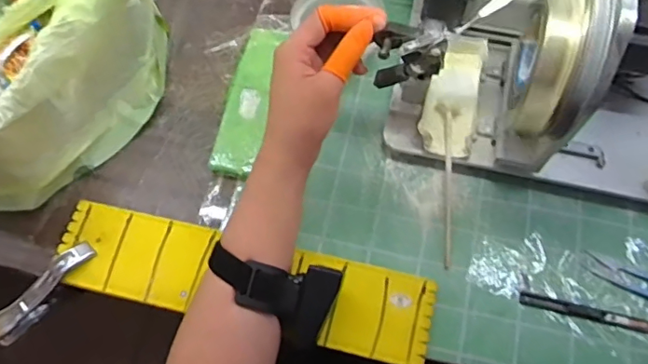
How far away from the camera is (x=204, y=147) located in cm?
55.4

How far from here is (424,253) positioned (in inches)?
20.00

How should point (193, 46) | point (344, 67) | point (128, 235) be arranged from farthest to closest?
point (193, 46) → point (128, 235) → point (344, 67)

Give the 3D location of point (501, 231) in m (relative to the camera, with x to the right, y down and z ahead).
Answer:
(0.171, 0.048, 0.517)

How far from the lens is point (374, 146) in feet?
1.83

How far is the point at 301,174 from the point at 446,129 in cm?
17.0

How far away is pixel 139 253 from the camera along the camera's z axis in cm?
50.3

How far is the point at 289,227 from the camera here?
0.45 metres

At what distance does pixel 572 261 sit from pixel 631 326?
2.87 inches

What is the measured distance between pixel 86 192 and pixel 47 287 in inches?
3.92

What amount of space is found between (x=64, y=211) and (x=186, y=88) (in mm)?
178

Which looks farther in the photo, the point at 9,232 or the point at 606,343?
the point at 9,232

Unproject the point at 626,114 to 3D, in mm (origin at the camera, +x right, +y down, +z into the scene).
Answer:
(306, -69, 541)

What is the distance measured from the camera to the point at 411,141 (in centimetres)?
53.3

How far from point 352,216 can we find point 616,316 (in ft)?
0.83

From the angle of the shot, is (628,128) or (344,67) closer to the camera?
(344,67)

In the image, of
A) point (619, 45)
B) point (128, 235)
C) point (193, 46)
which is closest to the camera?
point (619, 45)

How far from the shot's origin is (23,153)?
1.572ft

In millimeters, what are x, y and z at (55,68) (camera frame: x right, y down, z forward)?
(-247, -105, 495)

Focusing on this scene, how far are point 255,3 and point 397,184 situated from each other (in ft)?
0.93

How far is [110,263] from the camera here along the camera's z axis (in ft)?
1.64

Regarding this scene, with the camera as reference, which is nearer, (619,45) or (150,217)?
(619,45)

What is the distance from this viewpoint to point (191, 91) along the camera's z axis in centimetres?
58.3
